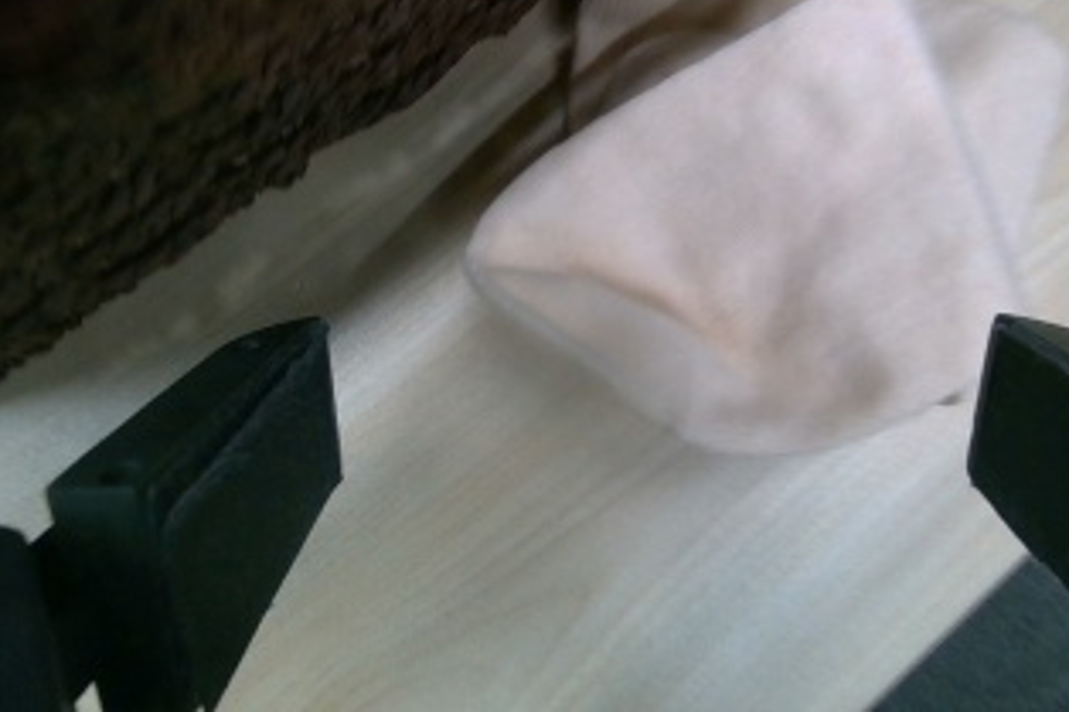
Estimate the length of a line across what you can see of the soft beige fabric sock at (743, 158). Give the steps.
Actual span ≈ 9.8 cm
Endpoints: (578, 81), (1015, 286)
Span in pixels = √((1015 − 578)² + (286 − 81)²) = 483 px
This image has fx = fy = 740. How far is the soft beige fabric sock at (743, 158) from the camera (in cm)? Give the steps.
Depth = focal length × actual span ÷ span in pixels = 740 × 9.8 ÷ 483 = 15.0 cm
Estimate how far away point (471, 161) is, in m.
0.160
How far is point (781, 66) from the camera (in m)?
0.137
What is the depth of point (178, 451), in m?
0.064
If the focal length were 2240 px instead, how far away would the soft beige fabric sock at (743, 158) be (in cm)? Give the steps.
Depth = focal length × actual span ÷ span in pixels = 2240 × 9.8 ÷ 483 = 45.4 cm
